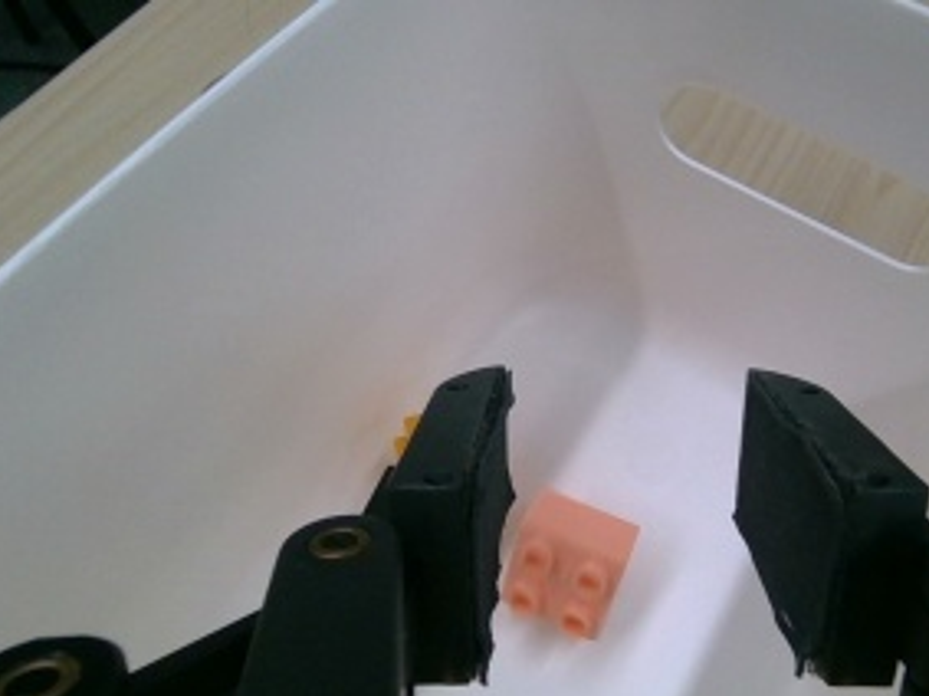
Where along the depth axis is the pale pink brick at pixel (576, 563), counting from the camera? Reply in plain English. From the lens, the pale pink brick at pixel (576, 563) is about 214 millimeters away.
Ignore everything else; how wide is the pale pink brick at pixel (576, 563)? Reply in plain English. To fit around the pale pink brick at pixel (576, 563), the fingers should spread 32 millimeters.
